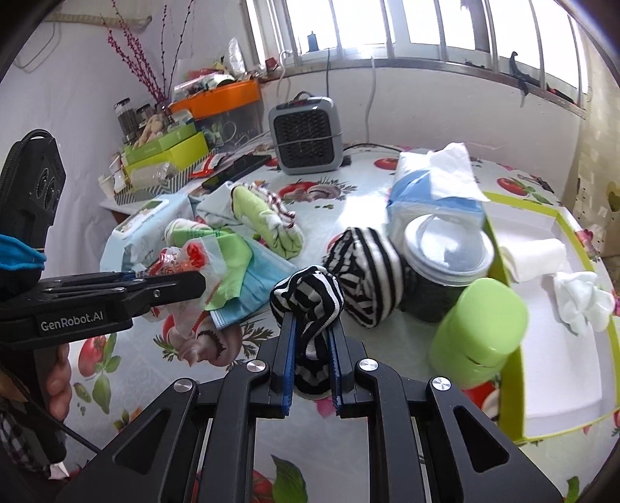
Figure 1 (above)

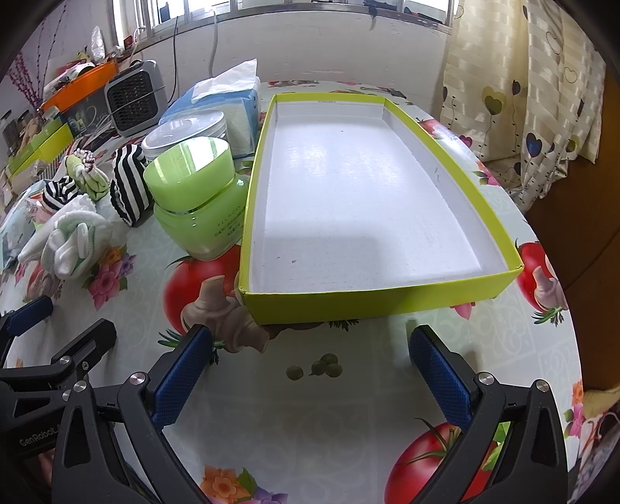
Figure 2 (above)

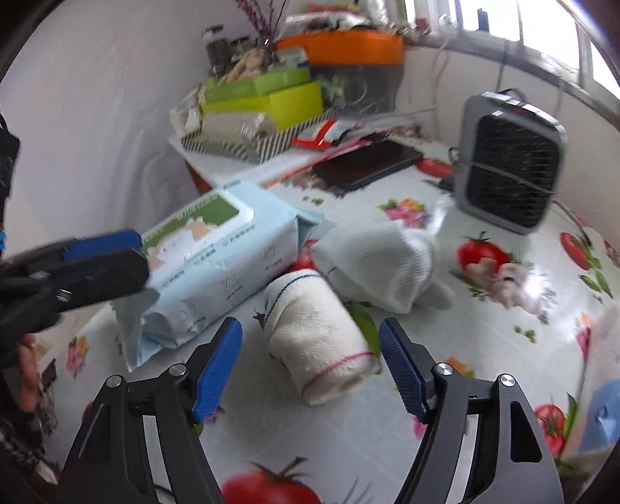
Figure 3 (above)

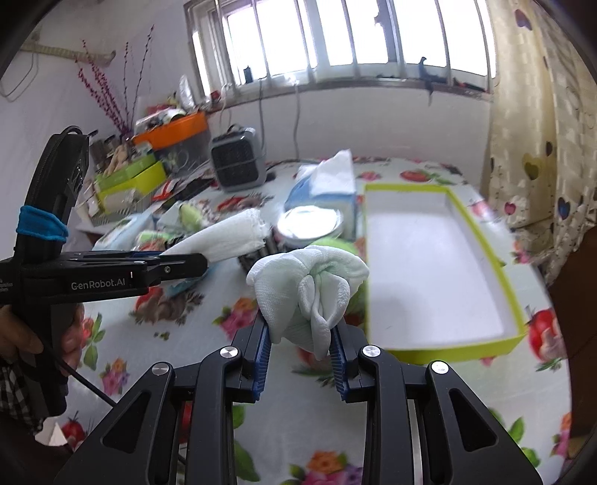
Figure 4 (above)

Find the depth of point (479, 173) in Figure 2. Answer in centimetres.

19.9cm

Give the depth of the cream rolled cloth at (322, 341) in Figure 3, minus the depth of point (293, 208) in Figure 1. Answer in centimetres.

-21.6cm

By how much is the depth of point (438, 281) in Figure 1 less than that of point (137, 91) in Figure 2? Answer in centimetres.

11.5cm

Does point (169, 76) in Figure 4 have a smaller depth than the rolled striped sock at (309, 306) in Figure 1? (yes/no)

no

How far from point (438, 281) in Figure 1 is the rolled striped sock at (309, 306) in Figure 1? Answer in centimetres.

8.5cm

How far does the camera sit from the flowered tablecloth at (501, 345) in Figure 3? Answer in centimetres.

12.1cm

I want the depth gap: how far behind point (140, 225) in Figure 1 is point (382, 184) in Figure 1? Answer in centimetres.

7.9cm

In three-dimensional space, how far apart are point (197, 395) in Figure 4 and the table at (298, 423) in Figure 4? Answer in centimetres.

12.7cm

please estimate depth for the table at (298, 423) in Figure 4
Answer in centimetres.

13.8cm

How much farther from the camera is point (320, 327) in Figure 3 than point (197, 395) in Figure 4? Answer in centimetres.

6.1cm

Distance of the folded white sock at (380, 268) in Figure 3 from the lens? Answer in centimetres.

13.2cm

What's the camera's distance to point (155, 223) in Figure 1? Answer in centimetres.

27.2cm

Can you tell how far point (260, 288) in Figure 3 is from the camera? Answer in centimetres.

18.7cm

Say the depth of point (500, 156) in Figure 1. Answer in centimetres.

41.9cm

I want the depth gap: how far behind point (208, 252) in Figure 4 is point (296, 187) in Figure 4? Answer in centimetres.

10.6cm

